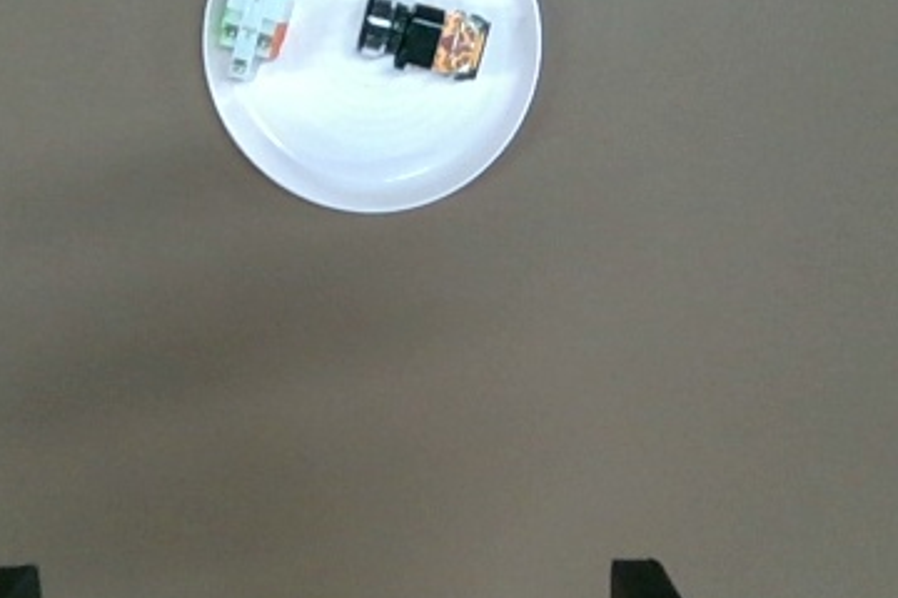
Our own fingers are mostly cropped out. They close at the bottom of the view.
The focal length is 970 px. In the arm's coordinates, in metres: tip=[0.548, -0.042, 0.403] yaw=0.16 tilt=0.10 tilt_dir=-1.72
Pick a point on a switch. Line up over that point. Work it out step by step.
Switch: pixel (425, 38)
Going straight down, the gripper lands at: (384, 188)
Gap right in the picture ≈ 0.024 m
Gap up in the picture ≈ 0.084 m
Picture right, in the arm's axes = (cos(yaw), sin(yaw)) = (cos(0.16), sin(0.16)) = (0.987, 0.159)
Picture up, in the arm's axes = (-sin(yaw), cos(yaw)) = (-0.159, 0.987)
Move = gap right × picture right + gap up × picture up = 0.024 × (0.987, 0.159) + 0.084 × (-0.159, 0.987) = (0.010, 0.087) m
Goal = tip + move = (0.548, -0.042) + (0.010, 0.087) = (0.558, 0.045) m
Length of the move = √(0.010² + 0.087²) = 0.088 m
Lined up to begin with (within 0.02 m)? 0.088 ≥ 0.02, so no
